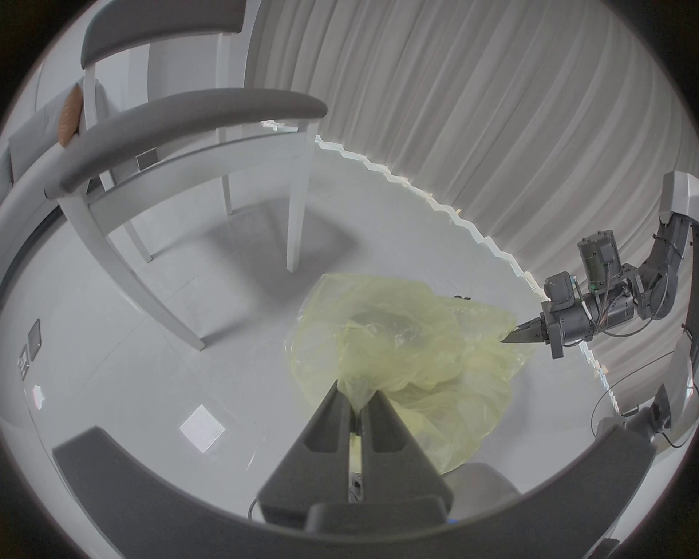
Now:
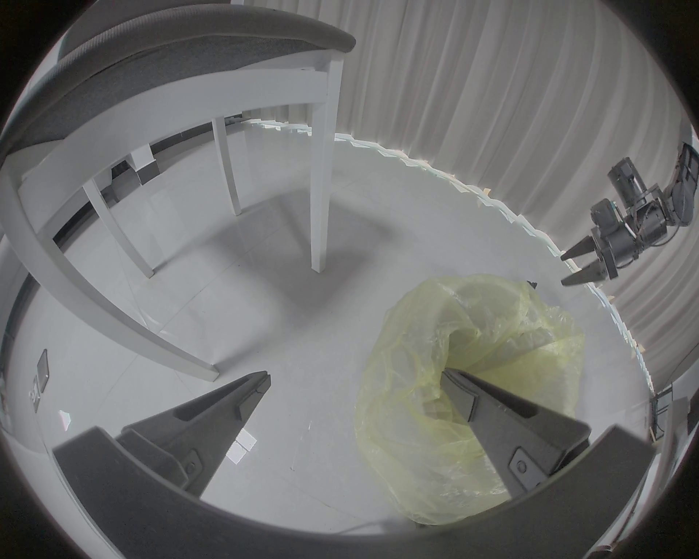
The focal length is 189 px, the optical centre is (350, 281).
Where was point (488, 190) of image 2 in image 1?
[459, 211]
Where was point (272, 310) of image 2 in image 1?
[252, 299]
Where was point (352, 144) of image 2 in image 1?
[342, 154]
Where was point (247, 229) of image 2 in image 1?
[236, 229]
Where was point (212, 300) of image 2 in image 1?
[203, 286]
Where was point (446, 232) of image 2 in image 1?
[409, 247]
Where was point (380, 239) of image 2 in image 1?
[348, 249]
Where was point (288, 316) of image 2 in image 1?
[264, 305]
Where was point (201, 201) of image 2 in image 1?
[197, 197]
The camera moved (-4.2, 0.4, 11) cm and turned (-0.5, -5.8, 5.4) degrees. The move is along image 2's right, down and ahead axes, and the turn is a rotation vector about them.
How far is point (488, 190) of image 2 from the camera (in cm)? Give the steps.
Same point in image 1: (459, 211)
Lens distortion: too large to triangulate
Estimated depth ≈ 95.4 cm
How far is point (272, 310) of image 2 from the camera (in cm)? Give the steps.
Same point in image 1: (252, 299)
Lens distortion: too large to triangulate
Estimated depth ≈ 38.4 cm
